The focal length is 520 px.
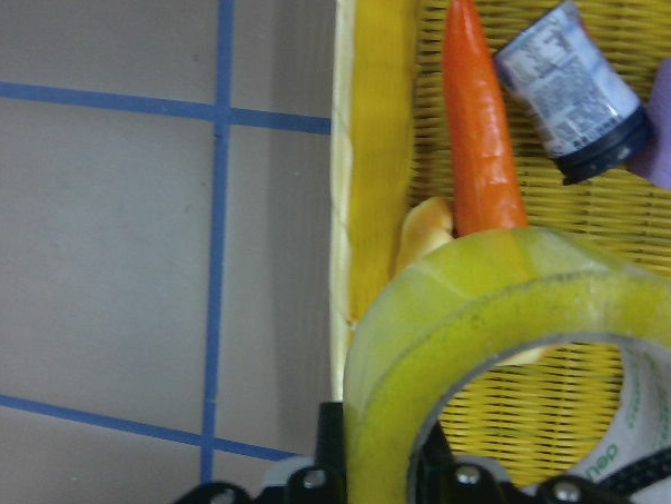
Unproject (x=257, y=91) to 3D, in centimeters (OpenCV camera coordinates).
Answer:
(-4.9, -10.2, 32.8)

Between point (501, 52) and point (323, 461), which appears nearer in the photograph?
point (323, 461)

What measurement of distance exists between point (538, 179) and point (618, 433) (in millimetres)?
170

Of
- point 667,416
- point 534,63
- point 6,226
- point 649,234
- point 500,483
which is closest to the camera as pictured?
point 500,483

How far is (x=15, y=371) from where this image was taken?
0.410 meters

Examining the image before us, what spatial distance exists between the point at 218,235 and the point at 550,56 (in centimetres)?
22.8

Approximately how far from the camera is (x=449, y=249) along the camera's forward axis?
0.510ft

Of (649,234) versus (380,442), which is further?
(649,234)

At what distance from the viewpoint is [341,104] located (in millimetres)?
245

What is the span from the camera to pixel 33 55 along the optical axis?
1.128 feet

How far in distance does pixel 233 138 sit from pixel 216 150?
0.014 m

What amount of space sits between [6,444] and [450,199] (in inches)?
16.19

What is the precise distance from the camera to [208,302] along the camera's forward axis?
0.369 metres

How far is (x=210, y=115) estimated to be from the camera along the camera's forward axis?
0.336 metres

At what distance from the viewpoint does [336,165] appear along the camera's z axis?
0.841ft

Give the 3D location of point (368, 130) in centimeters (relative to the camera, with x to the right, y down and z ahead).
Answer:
(1.7, -6.1, 26.1)

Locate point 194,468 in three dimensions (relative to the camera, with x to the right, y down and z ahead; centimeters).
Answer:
(-11.1, 17.0, 40.6)

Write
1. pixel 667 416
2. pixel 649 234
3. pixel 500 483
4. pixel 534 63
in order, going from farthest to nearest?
pixel 649 234 → pixel 534 63 → pixel 667 416 → pixel 500 483

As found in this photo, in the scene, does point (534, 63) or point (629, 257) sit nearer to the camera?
point (534, 63)

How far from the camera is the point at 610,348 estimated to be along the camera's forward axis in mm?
321

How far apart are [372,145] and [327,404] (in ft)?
0.488

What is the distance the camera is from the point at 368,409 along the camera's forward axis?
125 millimetres

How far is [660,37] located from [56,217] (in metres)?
0.400
